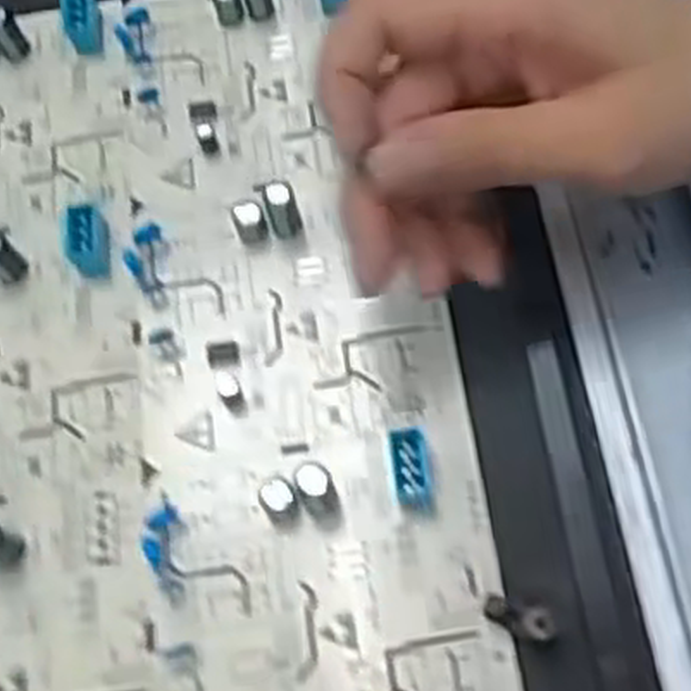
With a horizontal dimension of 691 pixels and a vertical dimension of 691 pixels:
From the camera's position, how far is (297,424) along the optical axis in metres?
0.342

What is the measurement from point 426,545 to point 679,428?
0.079 metres

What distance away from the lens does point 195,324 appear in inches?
13.99

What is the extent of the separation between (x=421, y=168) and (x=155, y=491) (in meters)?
0.128

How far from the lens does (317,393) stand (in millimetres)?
345

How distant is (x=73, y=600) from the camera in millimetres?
330

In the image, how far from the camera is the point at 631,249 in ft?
1.113

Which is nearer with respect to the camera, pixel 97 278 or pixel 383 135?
pixel 383 135

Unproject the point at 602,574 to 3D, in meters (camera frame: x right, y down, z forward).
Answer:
(0.072, 0.063, 0.323)

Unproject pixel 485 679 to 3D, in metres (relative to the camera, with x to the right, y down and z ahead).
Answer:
(0.038, 0.088, 0.313)

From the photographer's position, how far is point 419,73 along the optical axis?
0.287 metres

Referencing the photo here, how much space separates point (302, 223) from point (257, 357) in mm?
48

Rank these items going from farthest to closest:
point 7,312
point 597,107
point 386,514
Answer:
1. point 7,312
2. point 386,514
3. point 597,107

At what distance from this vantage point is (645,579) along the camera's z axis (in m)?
0.317

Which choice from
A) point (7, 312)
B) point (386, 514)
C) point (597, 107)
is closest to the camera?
point (597, 107)

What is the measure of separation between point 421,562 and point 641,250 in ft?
0.373

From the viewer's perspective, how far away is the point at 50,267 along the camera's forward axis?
1.204 feet

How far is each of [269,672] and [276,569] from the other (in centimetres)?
2.7

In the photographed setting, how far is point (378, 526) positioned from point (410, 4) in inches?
5.80

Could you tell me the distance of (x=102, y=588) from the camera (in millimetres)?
330

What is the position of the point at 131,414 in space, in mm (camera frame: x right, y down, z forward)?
(-64, 20, 347)

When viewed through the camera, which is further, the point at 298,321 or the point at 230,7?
the point at 230,7
